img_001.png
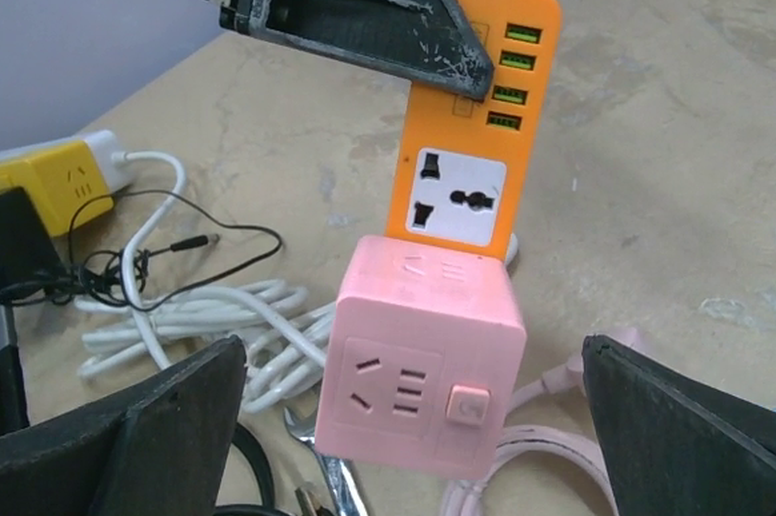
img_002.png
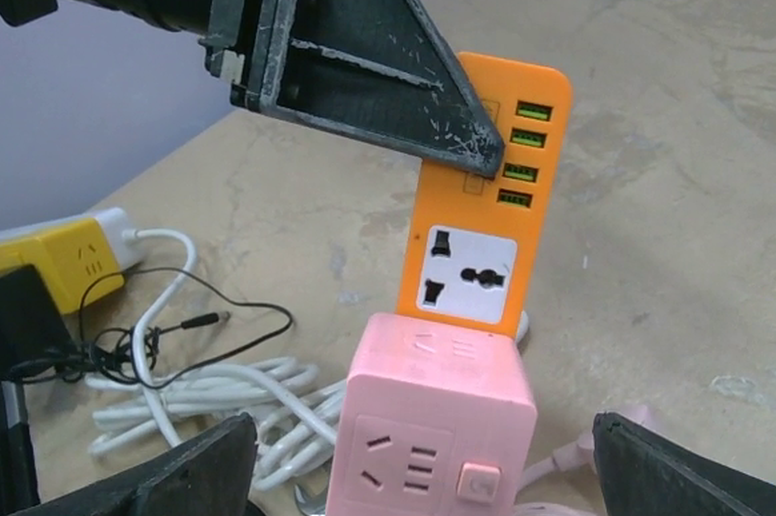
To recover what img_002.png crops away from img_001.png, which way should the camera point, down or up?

down

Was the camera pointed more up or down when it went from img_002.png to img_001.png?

down

